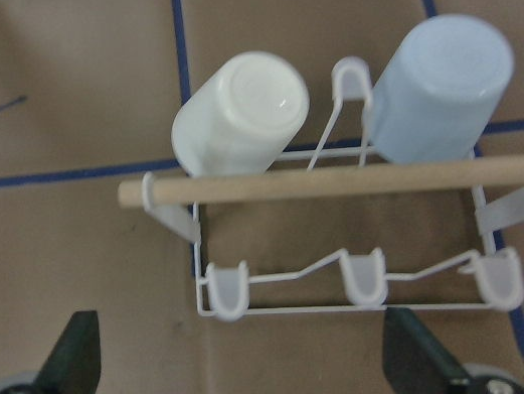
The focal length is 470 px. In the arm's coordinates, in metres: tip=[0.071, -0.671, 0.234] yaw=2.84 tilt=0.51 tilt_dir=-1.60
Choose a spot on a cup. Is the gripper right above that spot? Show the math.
Cup: at (236, 124)
Going straight down, the gripper lands at: (266, 331)
Gap right in the picture ≈ -0.002 m
Gap up in the picture ≈ 0.106 m
Picture right, in the arm's axes = (cos(yaw), sin(yaw)) = (cos(2.84), sin(2.84)) = (-0.955, 0.297)
Picture up, in the arm's axes = (-sin(yaw), cos(yaw)) = (-0.297, -0.955)
Move = gap right * picture right + gap up * picture up = -0.002 * (-0.955, 0.297) + 0.106 * (-0.297, -0.955) = (-0.030, -0.102) m
New position = tip + move = (0.071, -0.671) + (-0.030, -0.102) = (0.041, -0.773) m
Length of the move = sqrt((-0.030)^2 + (-0.102)^2) = 0.106 m
Lined up (within 0.02 m)? 0.106 >= 0.02, so no
